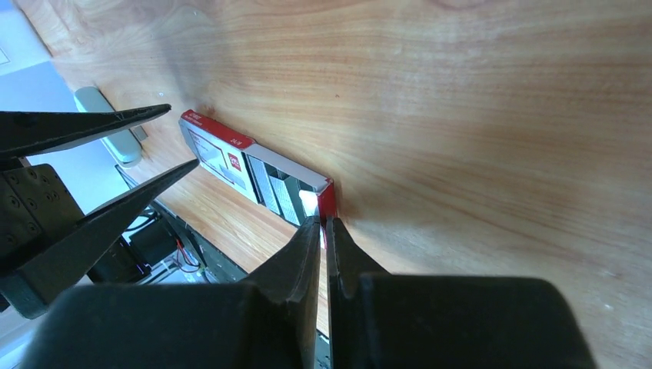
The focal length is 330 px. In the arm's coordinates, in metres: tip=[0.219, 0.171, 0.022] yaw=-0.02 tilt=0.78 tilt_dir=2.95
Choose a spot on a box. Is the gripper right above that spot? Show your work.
Box: at (277, 184)
Spot straight below the gripper: (329, 206)
Offset right in the image ~ -0.024 m
Offset up in the image ~ 0.007 m
Image right, in the arm's axes = (cos(yaw), sin(yaw)) = (cos(-0.02), sin(-0.02)) = (1.000, -0.020)
Image up, in the arm's axes = (-sin(yaw), cos(yaw)) = (0.020, 1.000)
Move = offset right * image right + offset up * image up = -0.024 * (1.000, -0.020) + 0.007 * (0.020, 1.000) = (-0.024, 0.007) m
Goal = tip + move = (0.219, 0.171) + (-0.024, 0.007) = (0.195, 0.178) m
Length of the move = sqrt((-0.024)**2 + 0.007**2) = 0.025 m
Lined up (within 0.02 m)? 0.025 >= 0.02, so no
